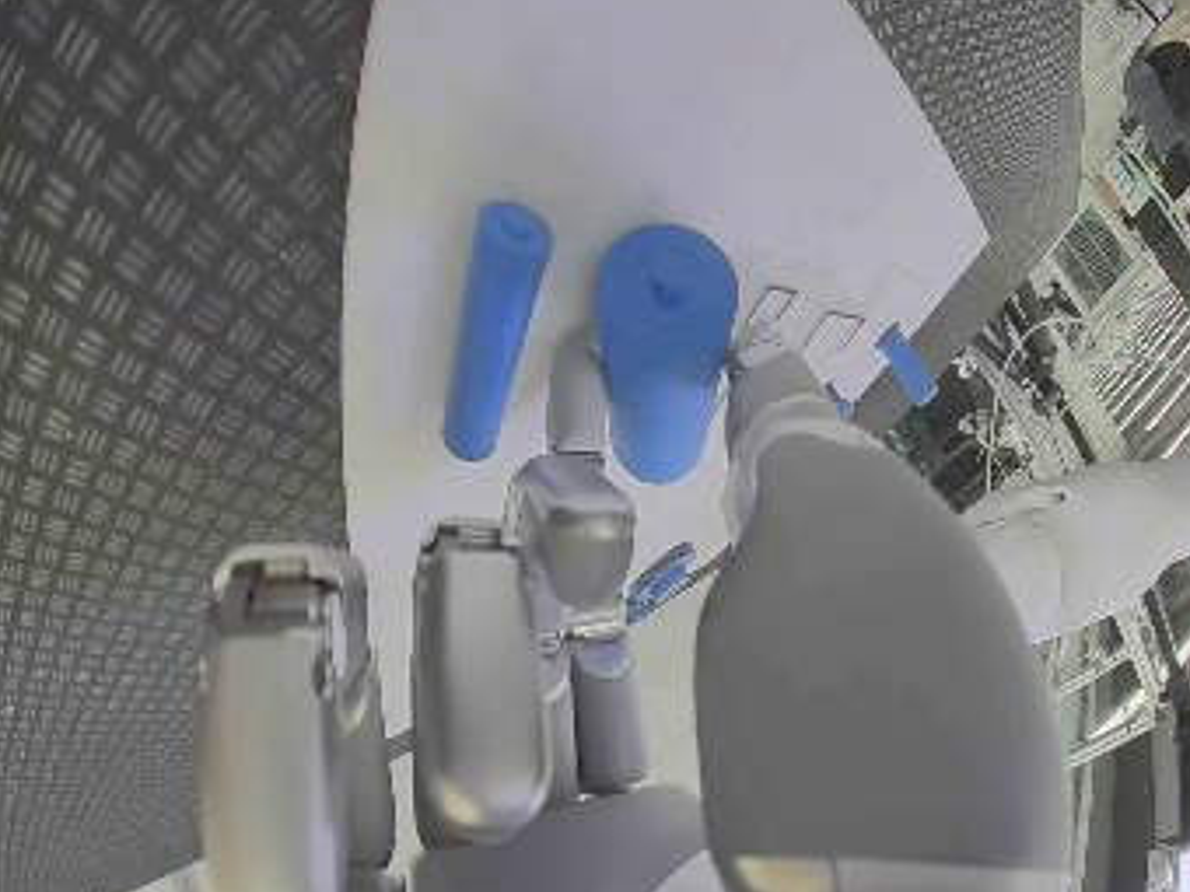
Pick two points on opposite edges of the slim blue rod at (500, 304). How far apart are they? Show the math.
Physical size ≈ 4.8 cm
Edge pixels: (472, 461), (519, 203)
Size in the image = √((519 - 472)² + (461 - 203)²) = 262 px
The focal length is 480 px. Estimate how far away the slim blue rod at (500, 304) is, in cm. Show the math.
Depth = focal length · physical size / size in the image = 480 · 4.8 / 262 = 8.8 cm
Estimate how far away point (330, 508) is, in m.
0.118
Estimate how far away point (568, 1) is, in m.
0.060
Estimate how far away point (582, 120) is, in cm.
7.9
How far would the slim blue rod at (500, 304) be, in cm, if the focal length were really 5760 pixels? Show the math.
Depth = focal length · physical size / size in the image = 5760 · 4.8 / 262 = 105.5 cm
